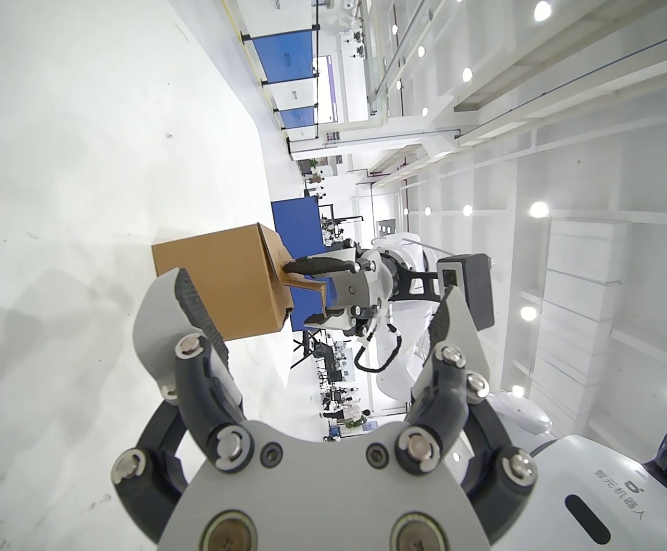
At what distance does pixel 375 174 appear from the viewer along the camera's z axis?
731.2cm

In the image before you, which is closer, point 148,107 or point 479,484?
point 479,484

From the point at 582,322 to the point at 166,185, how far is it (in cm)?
635.0

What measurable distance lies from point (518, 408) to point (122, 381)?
26.51 inches

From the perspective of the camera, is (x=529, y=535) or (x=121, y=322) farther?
(x=529, y=535)

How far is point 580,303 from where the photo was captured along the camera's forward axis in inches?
167.12

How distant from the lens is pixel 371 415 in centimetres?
632.1

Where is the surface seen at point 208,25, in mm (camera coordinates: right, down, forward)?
(-1088, -2387, 2137)

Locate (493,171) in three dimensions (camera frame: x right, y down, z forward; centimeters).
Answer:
(345.1, -226.4, 493.5)

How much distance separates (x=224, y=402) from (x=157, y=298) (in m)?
0.042

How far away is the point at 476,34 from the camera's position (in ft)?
13.069

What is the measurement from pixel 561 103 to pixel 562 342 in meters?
4.217

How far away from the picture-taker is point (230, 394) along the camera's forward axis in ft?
0.250

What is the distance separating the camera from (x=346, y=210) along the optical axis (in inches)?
276.04

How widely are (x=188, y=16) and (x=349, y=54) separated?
528.8 centimetres

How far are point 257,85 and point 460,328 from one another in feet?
17.507

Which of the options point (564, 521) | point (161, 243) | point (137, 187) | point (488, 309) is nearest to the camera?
point (137, 187)

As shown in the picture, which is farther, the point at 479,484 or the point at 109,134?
the point at 109,134

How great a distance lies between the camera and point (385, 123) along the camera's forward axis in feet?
19.449

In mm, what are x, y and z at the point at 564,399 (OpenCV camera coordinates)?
(4891, 2389, 4731)

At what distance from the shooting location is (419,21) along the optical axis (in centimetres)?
448.3

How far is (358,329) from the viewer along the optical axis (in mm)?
239

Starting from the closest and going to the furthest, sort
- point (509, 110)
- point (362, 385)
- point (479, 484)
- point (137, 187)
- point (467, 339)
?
point (479, 484) < point (467, 339) < point (137, 187) < point (509, 110) < point (362, 385)
